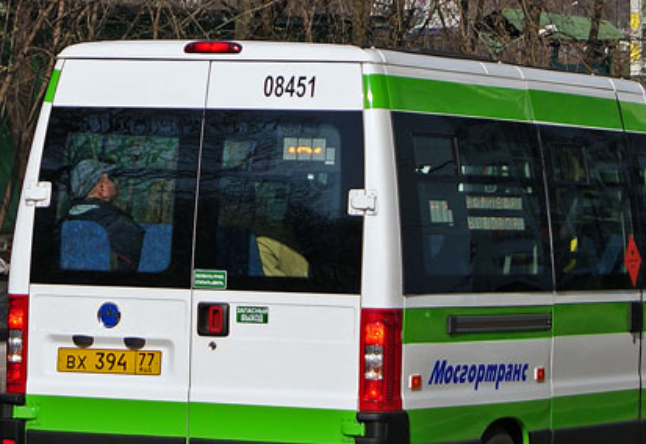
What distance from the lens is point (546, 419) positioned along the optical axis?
990 centimetres

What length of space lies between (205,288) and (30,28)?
916cm

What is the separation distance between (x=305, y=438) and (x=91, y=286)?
1.33 metres

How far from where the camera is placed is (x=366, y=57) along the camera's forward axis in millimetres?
8897

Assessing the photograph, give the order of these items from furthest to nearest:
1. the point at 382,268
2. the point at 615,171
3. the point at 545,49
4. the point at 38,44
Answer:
1. the point at 545,49
2. the point at 38,44
3. the point at 615,171
4. the point at 382,268

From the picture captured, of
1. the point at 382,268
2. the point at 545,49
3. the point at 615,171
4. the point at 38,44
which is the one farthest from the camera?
the point at 545,49

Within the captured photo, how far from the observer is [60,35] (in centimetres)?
1749

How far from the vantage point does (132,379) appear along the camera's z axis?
906 centimetres

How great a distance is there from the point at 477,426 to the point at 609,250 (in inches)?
70.1

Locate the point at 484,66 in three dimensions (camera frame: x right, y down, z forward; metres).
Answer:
(0.83, -0.80, 9.74)

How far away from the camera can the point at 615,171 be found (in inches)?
427

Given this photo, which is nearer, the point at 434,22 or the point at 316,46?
the point at 316,46

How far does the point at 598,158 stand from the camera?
10.7 m

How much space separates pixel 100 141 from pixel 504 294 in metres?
2.15

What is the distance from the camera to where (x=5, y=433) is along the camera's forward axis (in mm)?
9227

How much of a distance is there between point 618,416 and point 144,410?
9.66ft

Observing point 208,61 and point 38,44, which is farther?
point 38,44

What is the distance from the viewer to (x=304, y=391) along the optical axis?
8733 mm

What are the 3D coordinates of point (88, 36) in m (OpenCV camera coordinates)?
(-2.27, -1.79, 18.28)

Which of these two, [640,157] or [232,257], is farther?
[640,157]

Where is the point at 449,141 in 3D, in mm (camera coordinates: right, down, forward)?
(624, -397, 9303)

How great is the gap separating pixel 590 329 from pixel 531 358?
2.31 ft

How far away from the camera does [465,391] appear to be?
30.0 feet
